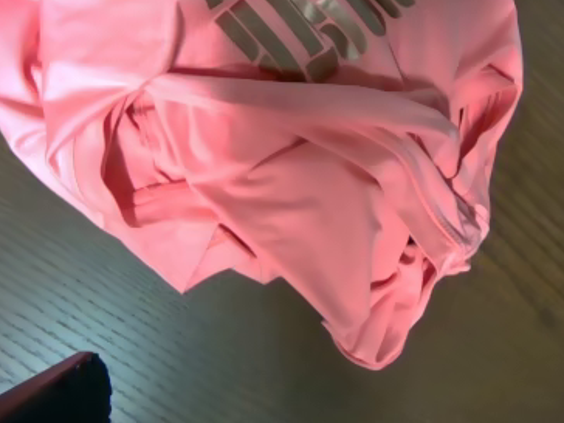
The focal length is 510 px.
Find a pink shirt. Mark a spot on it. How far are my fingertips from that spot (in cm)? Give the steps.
Where the fingertips would meet: pixel (333, 375), depth ≈ 9.5 cm
Pink shirt: pixel (250, 75), depth ≈ 25.1 cm
Forward = object depth − fingertip depth = 25.1 − 9.5 = 15.6 cm
Right of the fingertips ≈ -4.3 cm
Down from the fingertips ≈ -9.5 cm
Distance = √(forward² + right² + down²) = √(15.6² + (-4.3)² + (-9.5)²) = 18.8 cm
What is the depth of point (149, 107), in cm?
25.4
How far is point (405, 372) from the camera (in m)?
0.319
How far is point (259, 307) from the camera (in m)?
0.295
